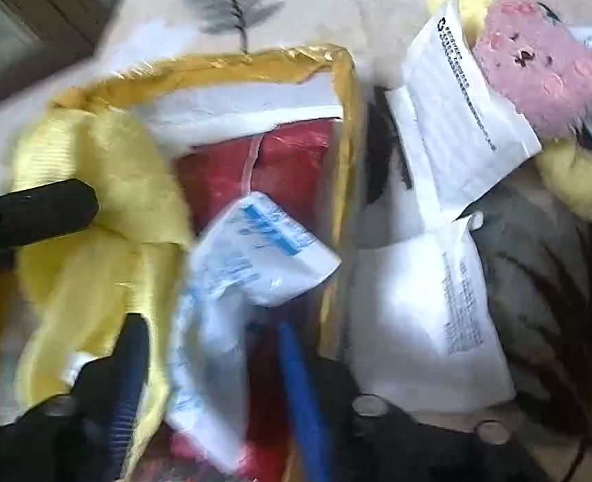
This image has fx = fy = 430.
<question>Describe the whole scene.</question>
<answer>An open container with a yellow rim holds a white-and-blue packet and something shiny and red, with yellow fabric at its left side. To the right are white printed tags and a pink fuzzy toy on a patterned surface. Dark gripper parts show along the bottom and left edges, and the picture is somewhat blurry.</answer>
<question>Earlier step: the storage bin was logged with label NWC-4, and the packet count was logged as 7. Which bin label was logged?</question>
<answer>The logged bin label was NWC-4.</answer>
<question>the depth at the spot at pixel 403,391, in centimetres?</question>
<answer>15 centimetres</answer>
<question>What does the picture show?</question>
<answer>A gripper's view of a yellow-rimmed container with a white-and-blue packet in it, beside white tags and a pink fuzzy toy.</answer>
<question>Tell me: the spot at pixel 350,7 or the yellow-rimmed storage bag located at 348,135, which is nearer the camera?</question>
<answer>the yellow-rimmed storage bag located at 348,135</answer>
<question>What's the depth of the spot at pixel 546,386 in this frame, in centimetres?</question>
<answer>13 centimetres</answer>
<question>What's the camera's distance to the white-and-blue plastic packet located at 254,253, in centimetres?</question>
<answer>12 centimetres</answer>
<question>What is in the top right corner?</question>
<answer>A pink fuzzy toy</answer>
